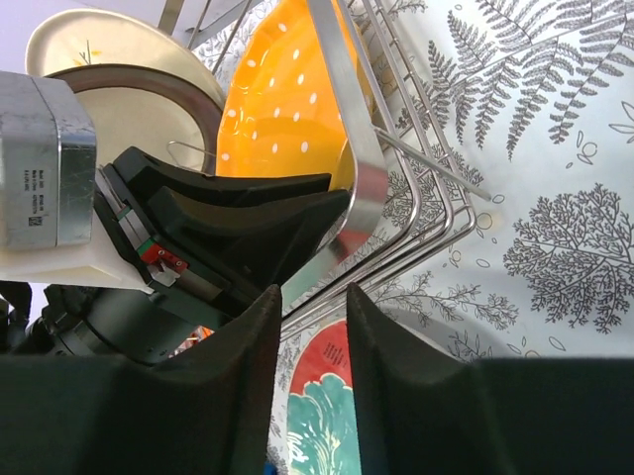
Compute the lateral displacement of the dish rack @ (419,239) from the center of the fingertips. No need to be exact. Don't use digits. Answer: sixty-four millimetres right
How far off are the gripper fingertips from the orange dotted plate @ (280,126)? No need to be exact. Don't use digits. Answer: one hundred ninety-seven millimetres
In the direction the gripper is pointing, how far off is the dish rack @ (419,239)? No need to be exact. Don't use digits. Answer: seventy-five millimetres
